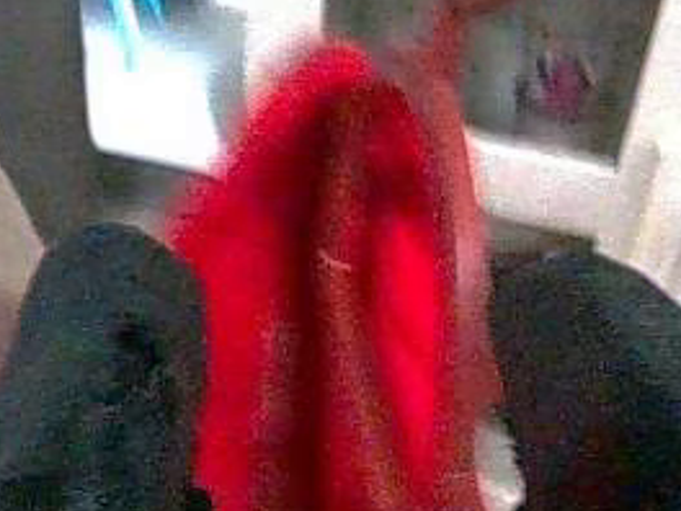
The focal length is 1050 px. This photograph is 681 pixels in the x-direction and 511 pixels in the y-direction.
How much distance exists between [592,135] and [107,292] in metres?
0.737

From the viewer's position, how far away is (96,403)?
0.227 ft

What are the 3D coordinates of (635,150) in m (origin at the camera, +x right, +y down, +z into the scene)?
(0.212, -0.076, 0.759)

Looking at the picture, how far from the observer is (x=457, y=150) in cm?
12.7

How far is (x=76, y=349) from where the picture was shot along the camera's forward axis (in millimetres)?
75

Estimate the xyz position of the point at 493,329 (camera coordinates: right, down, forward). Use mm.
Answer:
(14, 7, 101)

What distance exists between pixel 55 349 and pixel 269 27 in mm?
753

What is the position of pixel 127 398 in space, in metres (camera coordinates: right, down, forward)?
(-0.015, 0.010, 0.071)

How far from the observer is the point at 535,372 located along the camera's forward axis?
0.090 m

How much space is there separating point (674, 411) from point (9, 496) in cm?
4.4

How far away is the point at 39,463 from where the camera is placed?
0.065m

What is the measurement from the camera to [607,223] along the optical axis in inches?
31.54

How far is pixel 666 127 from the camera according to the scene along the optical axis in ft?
2.445

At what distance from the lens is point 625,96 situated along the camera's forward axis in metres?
0.758

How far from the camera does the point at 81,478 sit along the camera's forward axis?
6.4 centimetres
